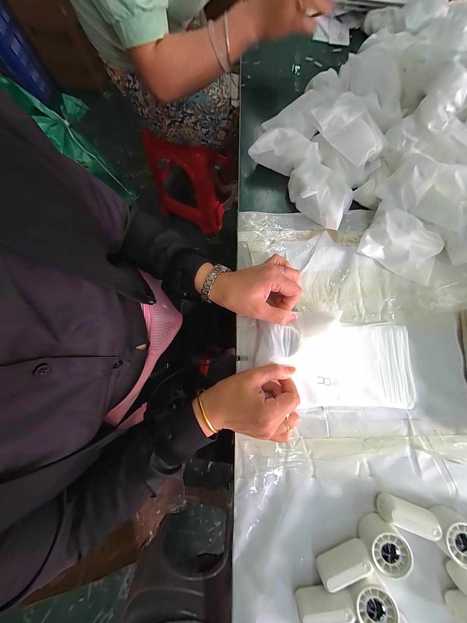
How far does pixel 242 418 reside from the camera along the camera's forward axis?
254 mm

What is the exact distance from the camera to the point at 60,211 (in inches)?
7.25

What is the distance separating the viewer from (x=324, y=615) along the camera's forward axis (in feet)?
0.797

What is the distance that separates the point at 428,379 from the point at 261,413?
0.271 metres

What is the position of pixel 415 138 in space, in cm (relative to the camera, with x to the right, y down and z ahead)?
(27.7, -26.4, 31.9)

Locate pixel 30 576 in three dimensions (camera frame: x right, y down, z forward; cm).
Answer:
(-19.6, 25.6, 20.2)

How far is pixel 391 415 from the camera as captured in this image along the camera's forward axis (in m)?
0.308

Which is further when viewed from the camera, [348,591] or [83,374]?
[348,591]

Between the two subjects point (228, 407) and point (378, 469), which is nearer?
point (228, 407)

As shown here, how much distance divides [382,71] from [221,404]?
1.842ft

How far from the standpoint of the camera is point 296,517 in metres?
0.283

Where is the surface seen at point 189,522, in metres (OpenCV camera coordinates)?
(-0.189, 0.914, 0.905)

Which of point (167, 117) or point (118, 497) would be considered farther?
point (167, 117)

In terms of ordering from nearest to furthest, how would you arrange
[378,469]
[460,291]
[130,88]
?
[378,469], [460,291], [130,88]

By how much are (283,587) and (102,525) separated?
0.801ft

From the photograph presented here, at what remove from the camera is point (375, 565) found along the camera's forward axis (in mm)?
249

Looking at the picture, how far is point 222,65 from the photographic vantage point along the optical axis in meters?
0.427

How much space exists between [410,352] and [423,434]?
0.116m

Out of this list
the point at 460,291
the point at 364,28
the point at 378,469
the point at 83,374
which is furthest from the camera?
the point at 364,28

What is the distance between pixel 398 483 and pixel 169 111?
0.996m

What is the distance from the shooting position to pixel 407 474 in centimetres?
29.2

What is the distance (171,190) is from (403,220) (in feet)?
4.374

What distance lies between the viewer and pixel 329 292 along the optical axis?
1.128ft
